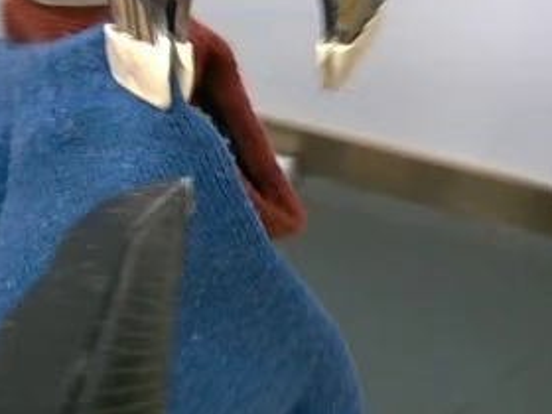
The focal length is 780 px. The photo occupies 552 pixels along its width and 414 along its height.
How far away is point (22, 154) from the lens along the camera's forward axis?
159mm

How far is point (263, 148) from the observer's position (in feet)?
0.640

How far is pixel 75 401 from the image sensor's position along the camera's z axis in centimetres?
6.4

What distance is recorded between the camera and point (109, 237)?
0.269ft

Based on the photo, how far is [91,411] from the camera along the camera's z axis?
0.066 metres
